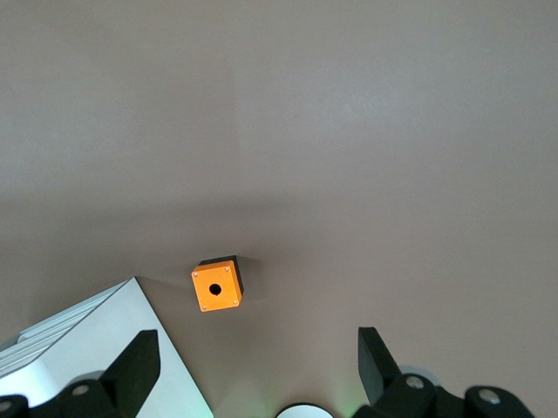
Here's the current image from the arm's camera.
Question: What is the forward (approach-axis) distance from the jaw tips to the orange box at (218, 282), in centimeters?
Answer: 42.0

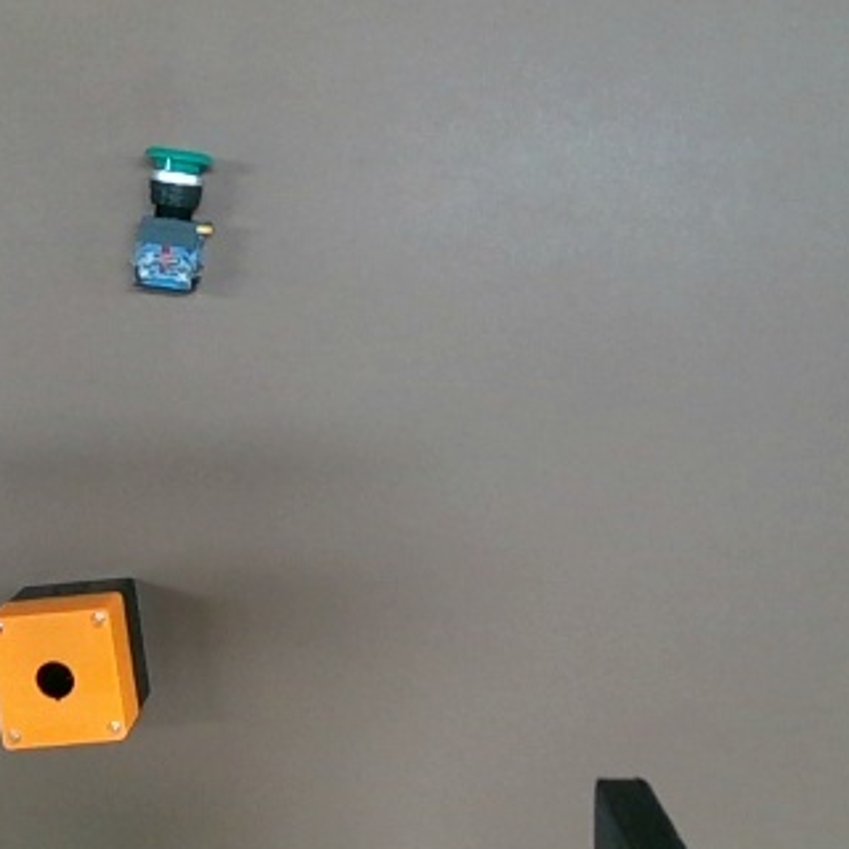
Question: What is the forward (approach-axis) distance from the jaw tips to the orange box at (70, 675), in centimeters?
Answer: 40.4

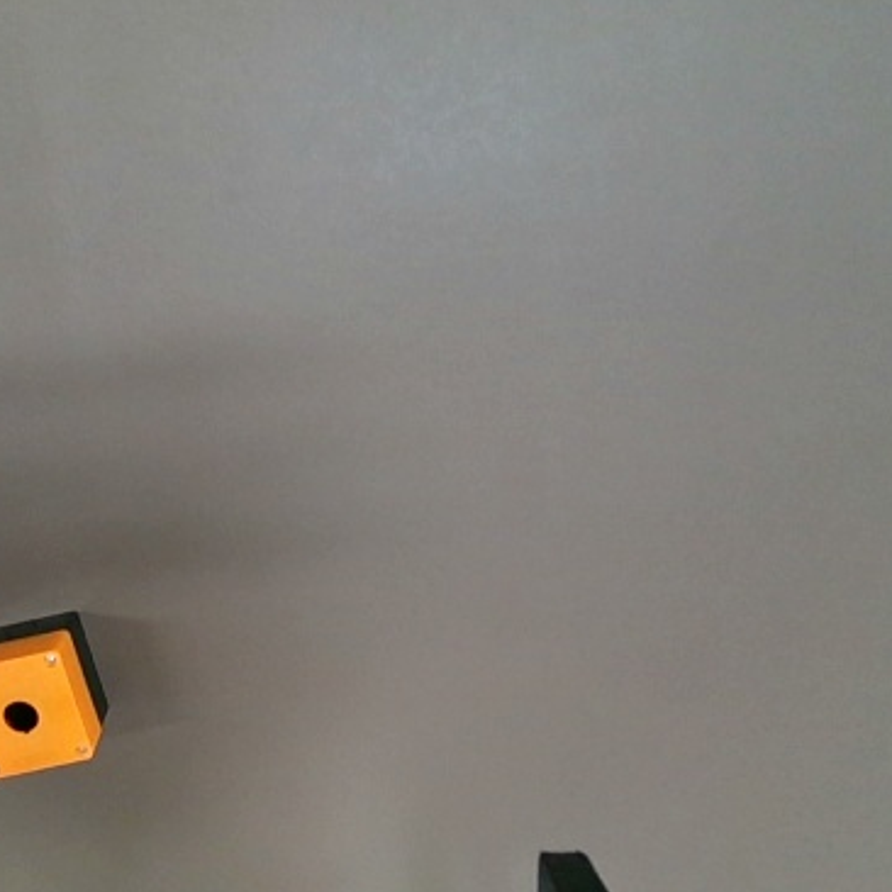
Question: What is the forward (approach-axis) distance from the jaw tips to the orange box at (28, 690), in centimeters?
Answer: 40.4

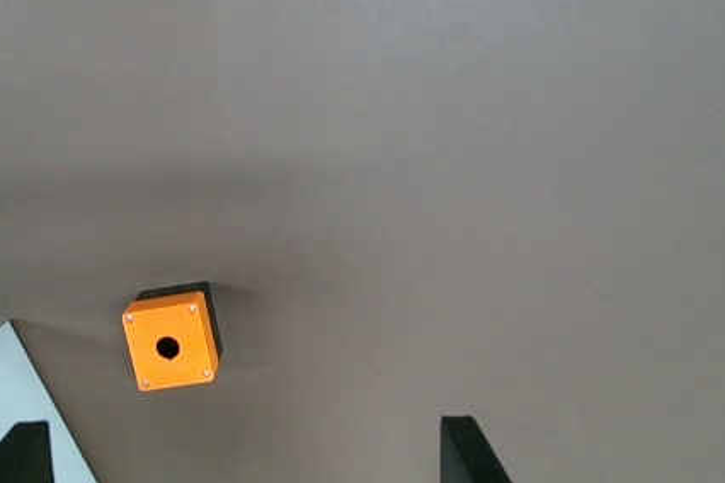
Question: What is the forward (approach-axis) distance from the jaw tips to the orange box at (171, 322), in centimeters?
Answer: 41.9

